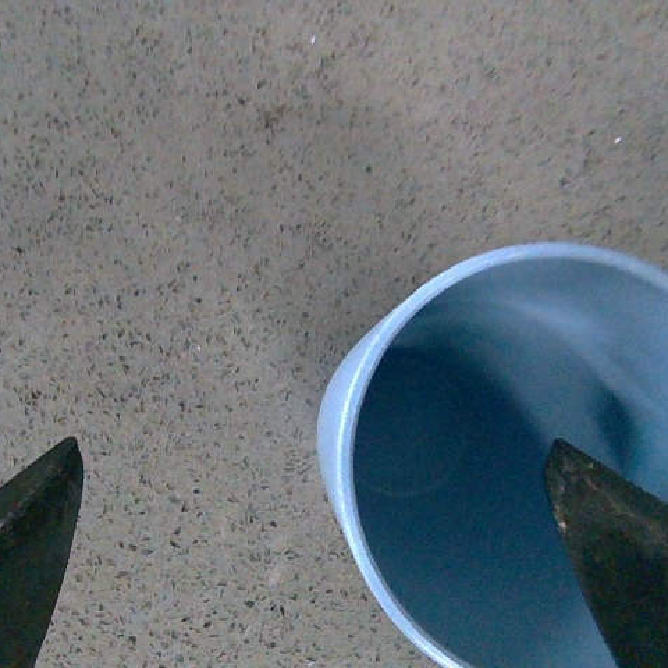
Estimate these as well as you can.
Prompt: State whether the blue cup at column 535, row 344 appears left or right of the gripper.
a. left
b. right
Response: b

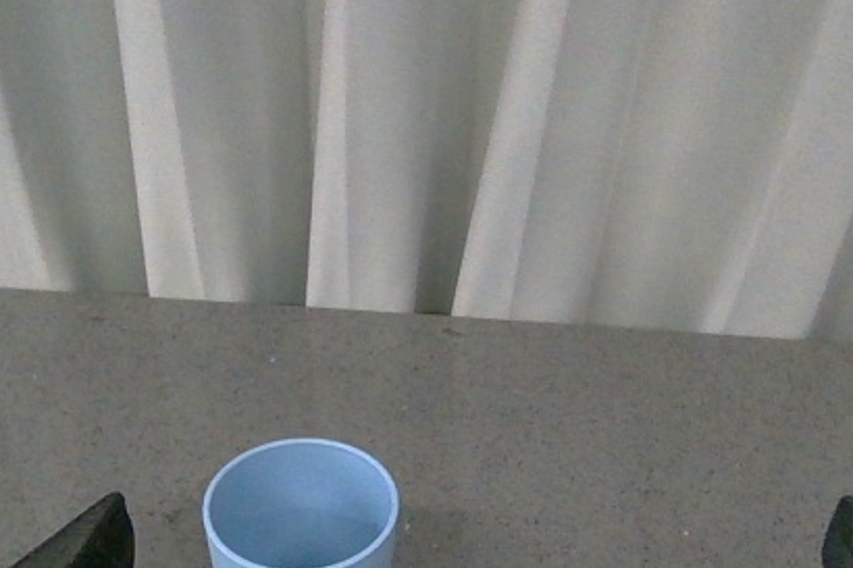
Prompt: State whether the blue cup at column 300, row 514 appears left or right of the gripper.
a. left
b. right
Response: a

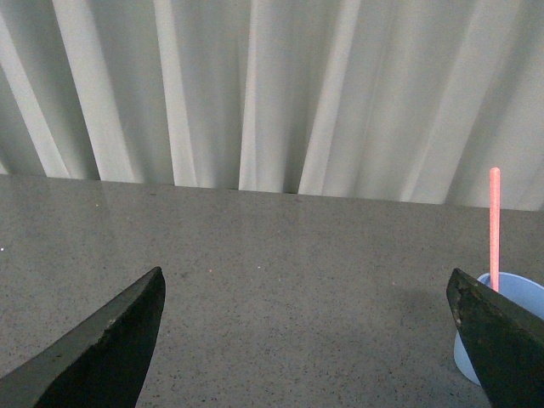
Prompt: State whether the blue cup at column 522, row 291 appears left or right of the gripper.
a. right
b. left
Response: a

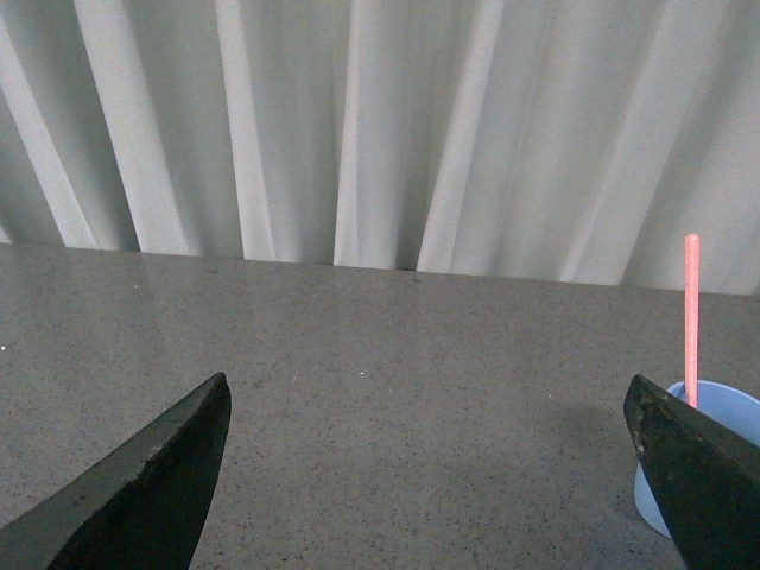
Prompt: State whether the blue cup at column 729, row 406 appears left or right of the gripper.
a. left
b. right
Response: b

